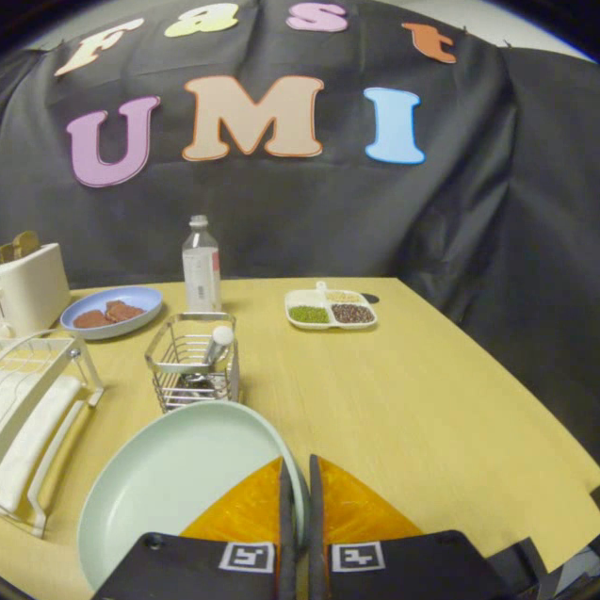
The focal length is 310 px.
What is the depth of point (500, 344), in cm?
84.6
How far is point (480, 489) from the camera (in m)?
0.24
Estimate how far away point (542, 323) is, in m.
0.71
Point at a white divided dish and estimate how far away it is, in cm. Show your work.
Pixel: (317, 298)
Opposite edges: (284, 305), (369, 305)
Apparent size = 369 - 284 = 85 px
Real size: about 16.1 cm
Depth = focal length * real size / apparent size = 310 * 16.1 / 85 = 58.7 cm
